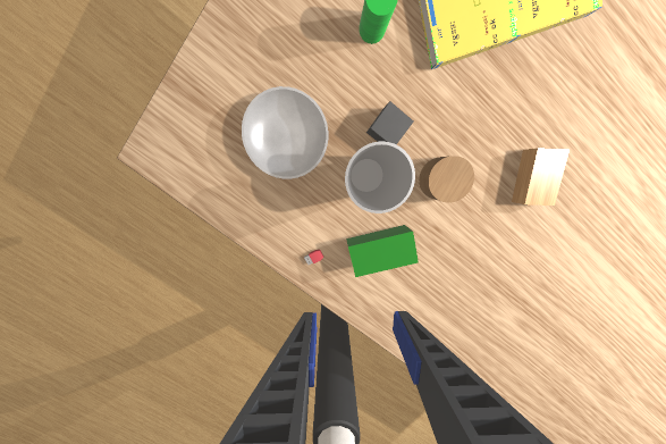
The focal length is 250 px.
### Given the gripper's current pointing direction, how far ahead of the fingertips is the block seen at (389, 125)?
It's 200 millimeters.

### In the wrist camera image, does the gripper need to move up or down to point straight at the cylinder seen at (447, 178)?
Up, in the image.

### Is the block seen at (389, 125) rightward of where the gripper currently is? True or false?
true

### Do the fingers need to come up or go down in the wrist cam's view to aim at the bowl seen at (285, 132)?
Direction: up.

